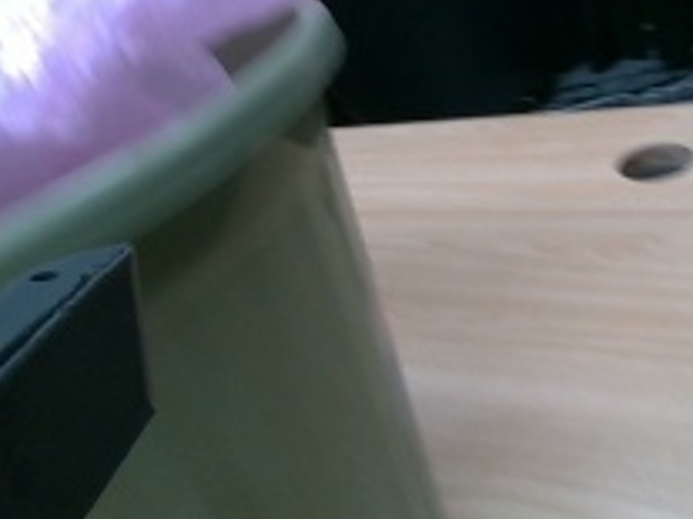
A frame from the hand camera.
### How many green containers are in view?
One.

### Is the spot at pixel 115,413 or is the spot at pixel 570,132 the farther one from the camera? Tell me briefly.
The spot at pixel 570,132 is deeper.

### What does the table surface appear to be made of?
Light wood or wood laminate.

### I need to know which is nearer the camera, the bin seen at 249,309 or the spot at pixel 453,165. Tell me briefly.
Pretty sure it's the bin seen at 249,309.

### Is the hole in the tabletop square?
No, it's round.

